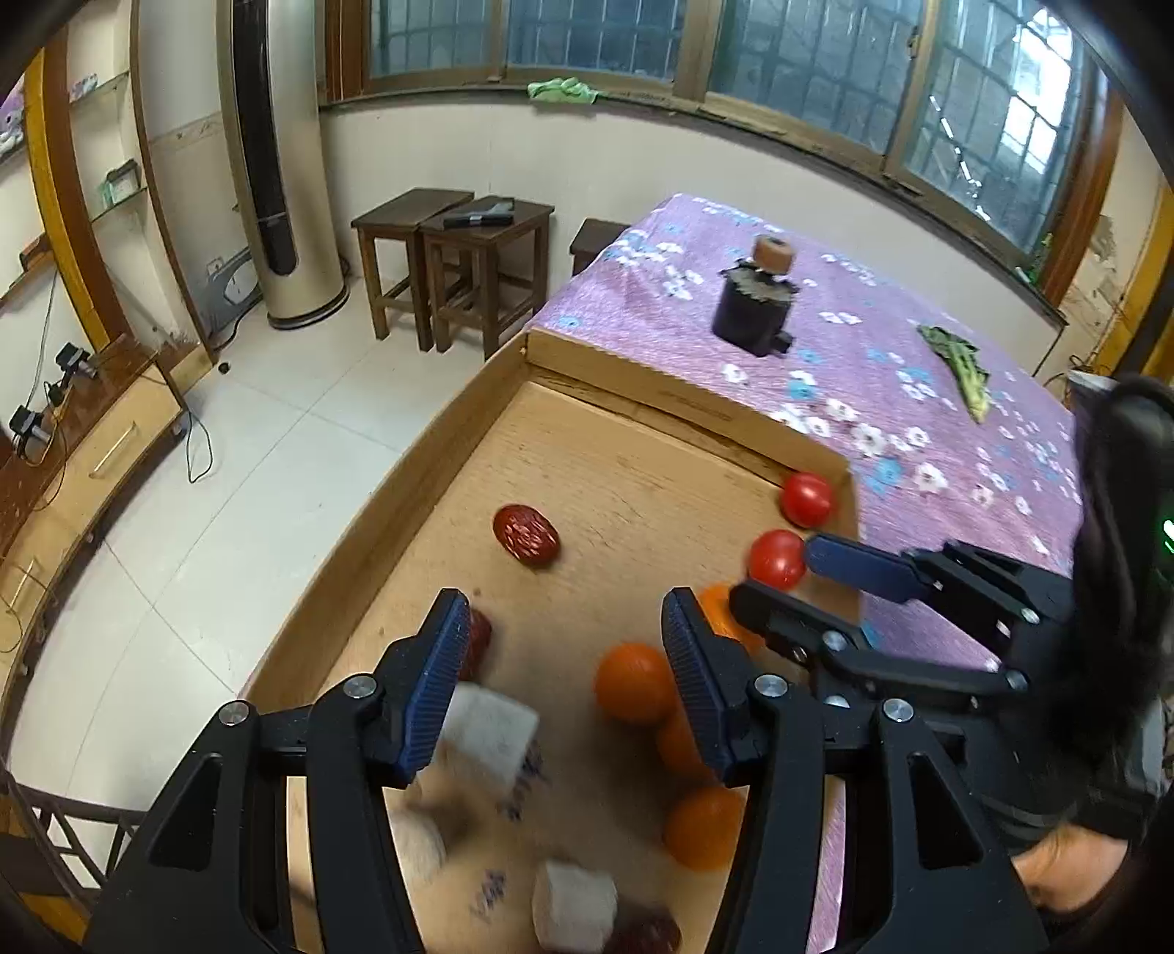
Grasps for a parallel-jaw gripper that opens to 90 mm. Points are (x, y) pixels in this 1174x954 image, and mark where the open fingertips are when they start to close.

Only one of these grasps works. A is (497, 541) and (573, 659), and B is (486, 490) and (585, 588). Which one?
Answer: B

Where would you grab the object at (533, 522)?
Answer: [[490, 573], [555, 517]]

